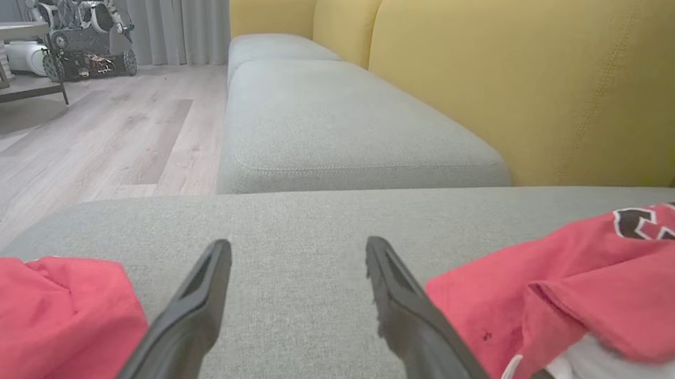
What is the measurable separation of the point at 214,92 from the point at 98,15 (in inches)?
50.67

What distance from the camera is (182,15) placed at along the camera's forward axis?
318.5cm

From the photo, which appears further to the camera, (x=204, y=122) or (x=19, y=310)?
(x=204, y=122)

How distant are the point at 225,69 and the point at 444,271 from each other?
333.7cm

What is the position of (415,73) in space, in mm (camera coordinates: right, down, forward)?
(250, -375, 1185)

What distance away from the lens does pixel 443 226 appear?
1.234ft

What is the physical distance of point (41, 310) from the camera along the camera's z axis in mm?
192

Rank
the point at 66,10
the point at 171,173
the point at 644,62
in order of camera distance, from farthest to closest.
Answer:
1. the point at 66,10
2. the point at 171,173
3. the point at 644,62

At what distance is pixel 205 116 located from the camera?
6.295 feet

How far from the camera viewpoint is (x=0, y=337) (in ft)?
0.458

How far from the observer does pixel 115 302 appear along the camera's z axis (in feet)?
0.576

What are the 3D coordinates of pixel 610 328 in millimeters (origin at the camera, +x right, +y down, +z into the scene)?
(150, 77, 196)

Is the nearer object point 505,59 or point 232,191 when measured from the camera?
point 232,191

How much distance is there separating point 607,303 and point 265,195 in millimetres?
347

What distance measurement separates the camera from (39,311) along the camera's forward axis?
0.625 feet

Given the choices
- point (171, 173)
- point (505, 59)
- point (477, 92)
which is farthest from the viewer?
point (171, 173)

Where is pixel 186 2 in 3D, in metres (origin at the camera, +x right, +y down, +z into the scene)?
(-1.386, -1.734, 3.154)

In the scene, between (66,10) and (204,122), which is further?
(66,10)

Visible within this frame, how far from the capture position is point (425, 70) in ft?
3.679

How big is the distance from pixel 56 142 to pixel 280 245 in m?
1.674

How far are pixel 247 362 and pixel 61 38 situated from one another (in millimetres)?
3287

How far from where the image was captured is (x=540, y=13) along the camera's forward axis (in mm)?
722

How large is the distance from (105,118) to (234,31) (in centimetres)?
127.8
